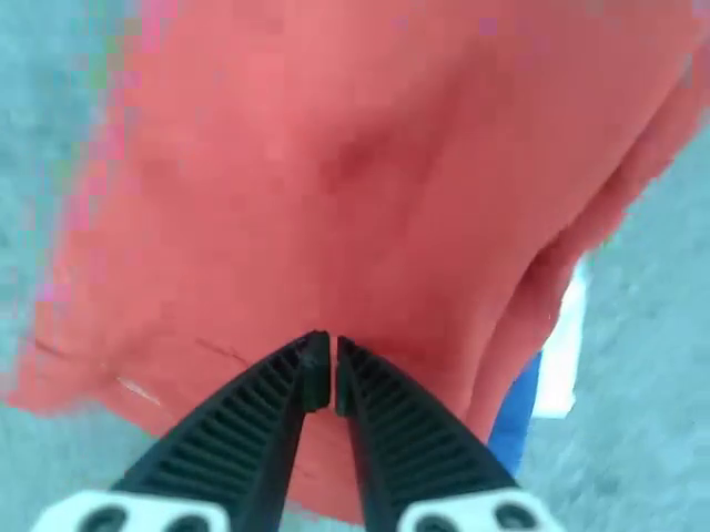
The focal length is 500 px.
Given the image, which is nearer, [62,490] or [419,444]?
[419,444]

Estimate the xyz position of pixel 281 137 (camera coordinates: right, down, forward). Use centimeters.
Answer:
(-3.1, -4.7, 18.4)

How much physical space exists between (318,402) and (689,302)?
0.209 m

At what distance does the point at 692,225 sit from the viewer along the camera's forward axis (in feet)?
0.771

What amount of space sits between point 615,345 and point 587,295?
0.102ft

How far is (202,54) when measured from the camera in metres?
0.188

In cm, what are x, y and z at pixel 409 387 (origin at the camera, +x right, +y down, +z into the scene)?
(0.9, 2.6, 10.9)

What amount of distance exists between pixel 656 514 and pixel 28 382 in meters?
0.326

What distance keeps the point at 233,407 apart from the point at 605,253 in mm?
196

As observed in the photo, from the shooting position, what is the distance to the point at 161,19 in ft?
0.624

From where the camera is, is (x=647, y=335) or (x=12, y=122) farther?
(x=647, y=335)

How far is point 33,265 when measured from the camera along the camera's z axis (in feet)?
0.706

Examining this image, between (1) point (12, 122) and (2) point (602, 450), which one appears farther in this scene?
(2) point (602, 450)

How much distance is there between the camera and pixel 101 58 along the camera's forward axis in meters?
0.199

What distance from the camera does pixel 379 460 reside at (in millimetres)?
88

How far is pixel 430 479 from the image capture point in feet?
0.276

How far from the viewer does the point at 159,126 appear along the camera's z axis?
0.647 ft

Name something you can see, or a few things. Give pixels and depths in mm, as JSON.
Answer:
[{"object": "red shirt", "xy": [366, 166], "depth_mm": 180}]
